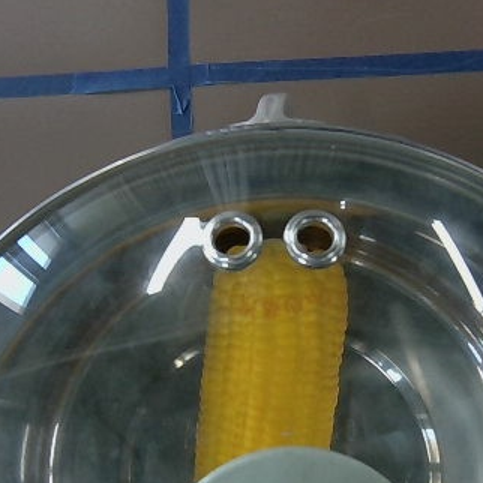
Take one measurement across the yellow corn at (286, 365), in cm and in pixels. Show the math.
Physical size ≈ 4.8 cm
Opposite edges: (204, 356), (338, 371)
Apparent size = √((338 − 204)² + (371 − 356)²) = 135 px
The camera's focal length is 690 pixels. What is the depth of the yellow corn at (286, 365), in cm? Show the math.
Distance = focal length × physical size / apparent size = 690 × 4.8 / 135 = 24.5 cm
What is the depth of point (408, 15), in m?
0.323
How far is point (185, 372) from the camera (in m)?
0.282
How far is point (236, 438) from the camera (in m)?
0.238
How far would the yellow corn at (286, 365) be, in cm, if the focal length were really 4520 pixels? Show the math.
Distance = focal length × physical size / apparent size = 4520 × 4.8 / 135 = 160.7 cm
